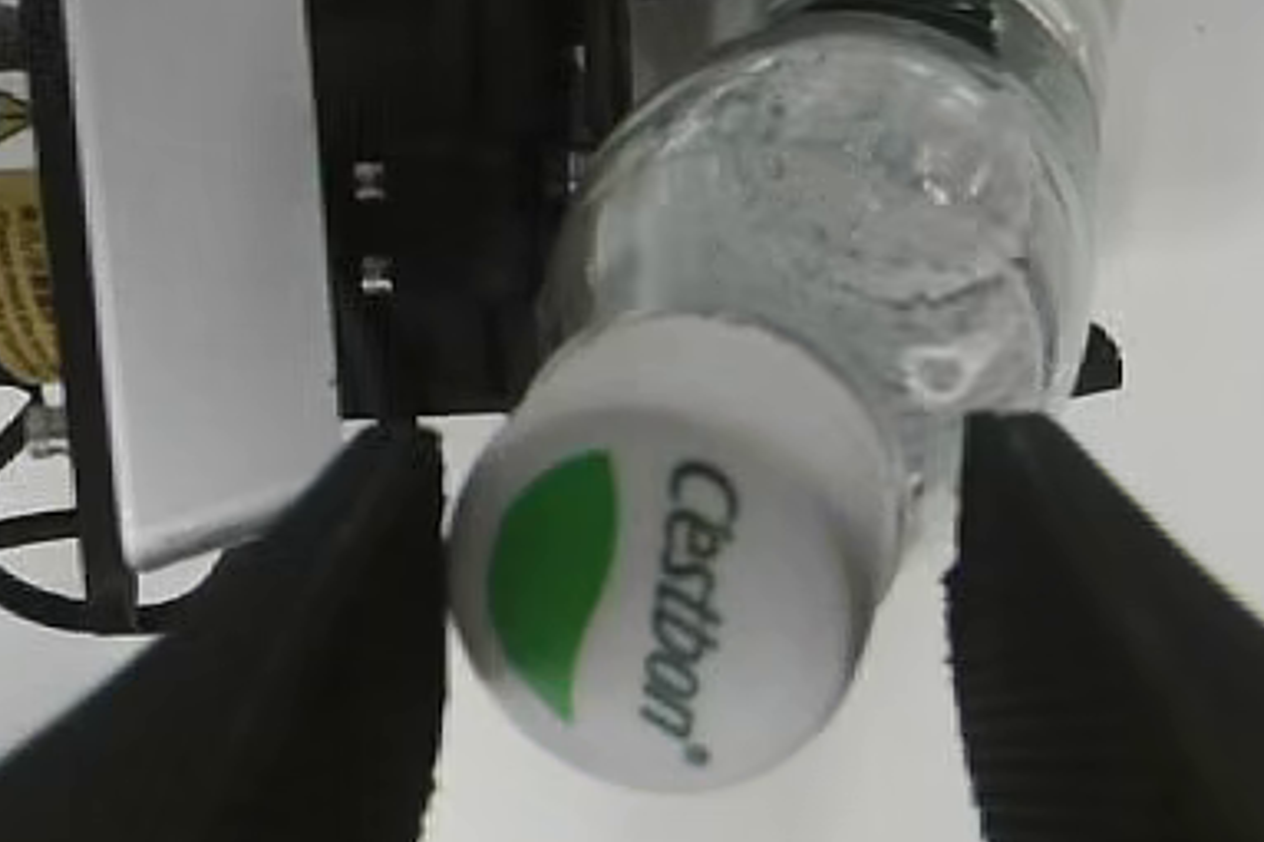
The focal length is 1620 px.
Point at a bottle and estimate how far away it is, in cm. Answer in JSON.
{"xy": [826, 255], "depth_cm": 14.7}
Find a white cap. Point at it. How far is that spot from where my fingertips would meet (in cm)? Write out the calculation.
Where the fingertips would meet: at (705, 537), depth: about 12.1 cm
White cap: at (671, 553), depth: about 10.6 cm
Ahead = object depth - fingertip depth = 10.6 - 12.1 = -1.5 cm
Right of the fingertips: about -0.2 cm
Down from the fingertips: about -0.2 cm
Distance = sqrt(ahead^2 + right^2 + down^2) = sqrt((-1.5)^2 + (-0.2)^2 + (-0.2)^2) = 1.5 cm
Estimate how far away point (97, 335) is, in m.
0.152
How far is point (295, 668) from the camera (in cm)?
8.4
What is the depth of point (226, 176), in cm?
15.1
